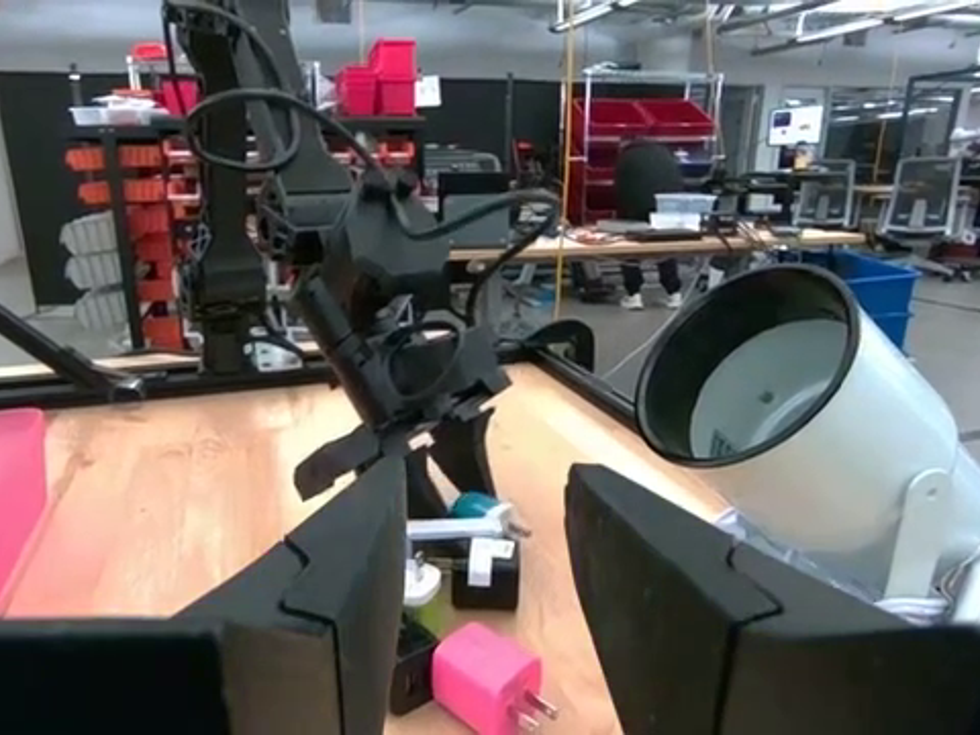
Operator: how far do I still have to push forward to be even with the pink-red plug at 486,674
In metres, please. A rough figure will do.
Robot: 0.12
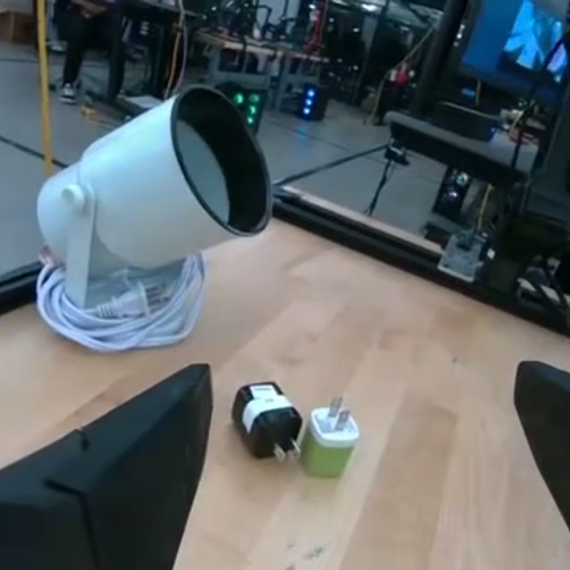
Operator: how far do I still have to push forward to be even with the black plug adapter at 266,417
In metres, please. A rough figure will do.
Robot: 0.18
